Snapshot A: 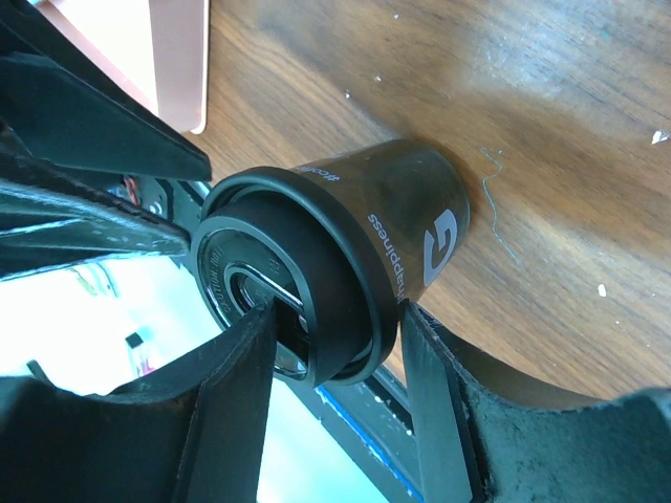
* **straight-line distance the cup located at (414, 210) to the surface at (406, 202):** 4 mm.
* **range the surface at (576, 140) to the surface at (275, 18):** 168 mm.
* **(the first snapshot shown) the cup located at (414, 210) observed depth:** 155 mm.
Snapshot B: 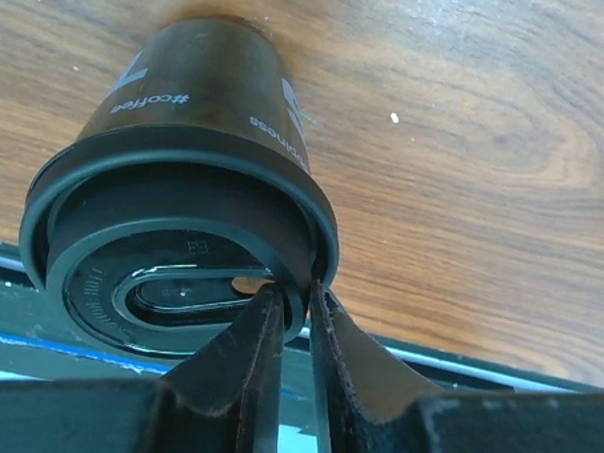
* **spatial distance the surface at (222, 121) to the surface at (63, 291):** 61 mm.
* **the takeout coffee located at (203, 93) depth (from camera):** 145 mm.
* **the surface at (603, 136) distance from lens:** 244 mm.
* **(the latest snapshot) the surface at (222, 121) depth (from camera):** 136 mm.
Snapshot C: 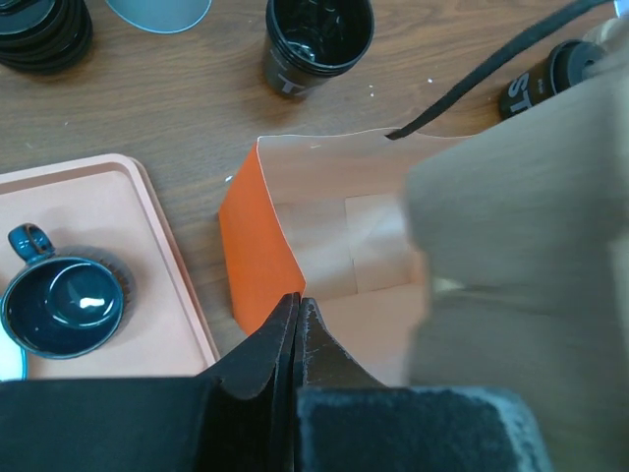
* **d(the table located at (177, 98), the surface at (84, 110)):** 83 mm.
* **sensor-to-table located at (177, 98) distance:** 374 mm.
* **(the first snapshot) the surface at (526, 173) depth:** 171 mm.
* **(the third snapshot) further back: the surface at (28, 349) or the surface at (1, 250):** The surface at (1, 250).
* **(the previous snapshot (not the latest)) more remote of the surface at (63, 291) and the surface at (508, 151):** The surface at (508, 151).
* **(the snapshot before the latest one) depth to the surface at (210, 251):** 138 mm.
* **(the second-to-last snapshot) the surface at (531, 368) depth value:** 406 mm.
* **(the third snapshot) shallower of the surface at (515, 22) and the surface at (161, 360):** The surface at (161, 360).
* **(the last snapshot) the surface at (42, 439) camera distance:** 30 mm.
